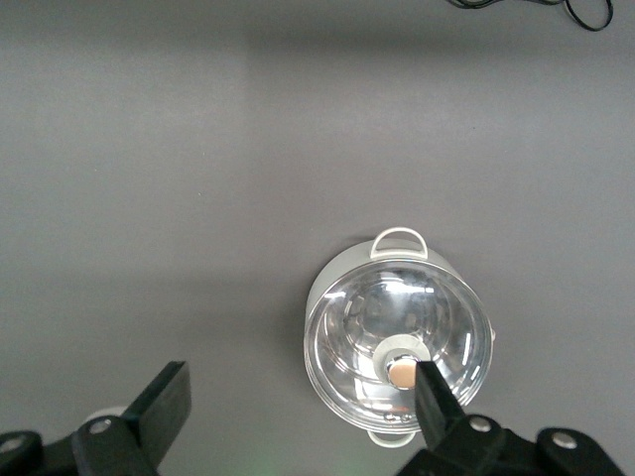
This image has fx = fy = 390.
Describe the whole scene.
A white pot with two loop handles and a clear lid with a round, light-coloured knob sits on a plain grey surface. Two black gripper fingers reach in from the bottom edge, one of them overlapping the lid. A bit of black cable is visible at the top right.
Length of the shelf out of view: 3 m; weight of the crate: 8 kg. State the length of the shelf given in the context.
3 m
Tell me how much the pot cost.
The photo can't tell me that.
What is the depth value of the spot at 129,65, in centimetres? Answer in a sentence.
The spot at 129,65 lies at roughly 55.2 cm from the camera.
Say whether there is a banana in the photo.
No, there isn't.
How far off is the pot at 397,341 from whoever took this picture, in centimetres? Answer in a sentence.
The distance from the camera to the pot at 397,341 is 46.0 cm.
i need the depth for the spot at 221,246
Measure in centimetres. Answer in a sentence.
The spot at 221,246 appears at a camera distance of 59.7 cm.
From this vantage point, how far off is the spot at 334,399, in centimetres? Answer in a sentence.
Judging by eye, the spot at 334,399 is 50.0 cm from the camera.
